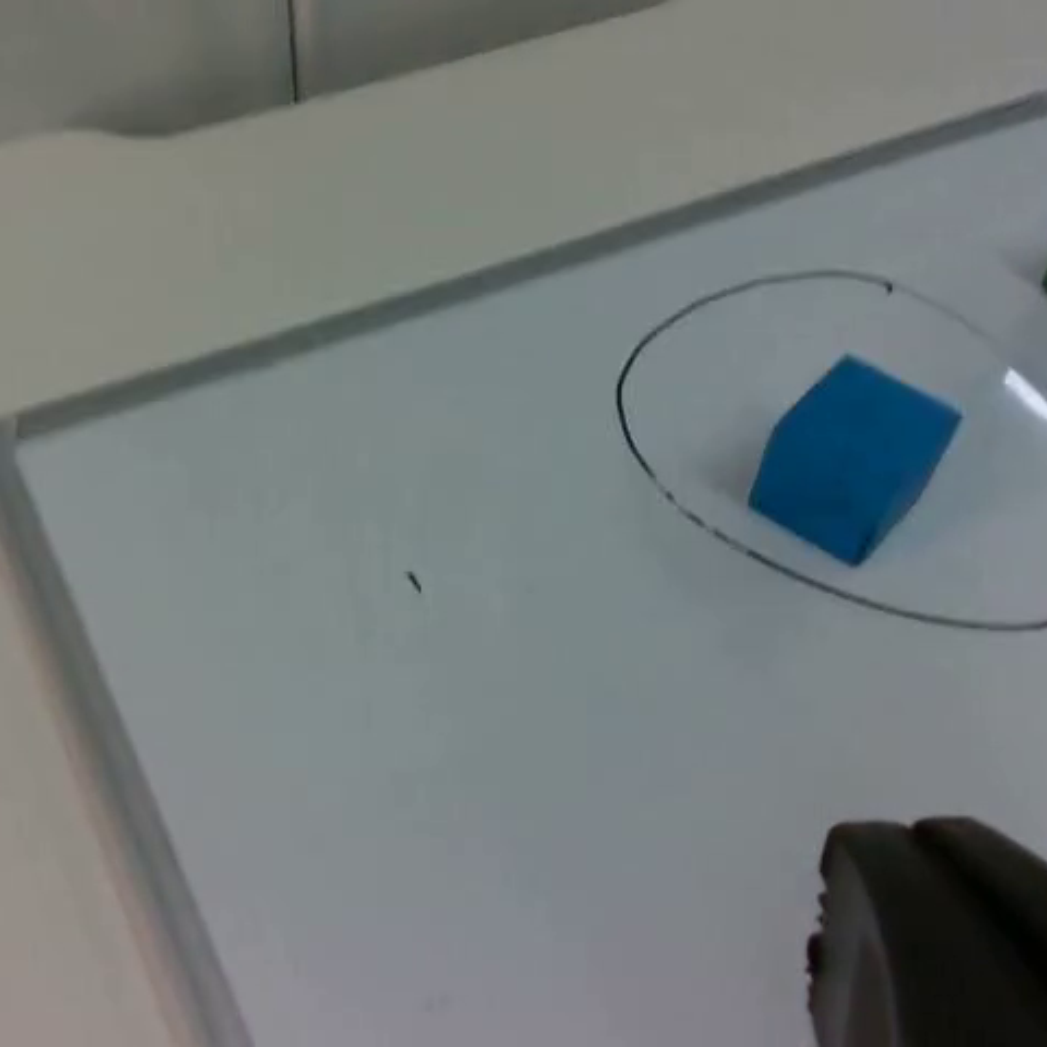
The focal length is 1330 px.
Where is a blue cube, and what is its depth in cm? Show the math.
Location: (851, 459)
Edges: (803, 540), (893, 378)
Size in the image = √((893 - 803)² + (540 - 378)²) = 185 px
Actual size ≈ 6.9 cm
Depth = focal length · actual size / size in the image = 1330 · 6.9 / 185 = 49.6 cm
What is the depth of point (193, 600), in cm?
50.2
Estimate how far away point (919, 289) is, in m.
0.618
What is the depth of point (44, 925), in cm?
42.2
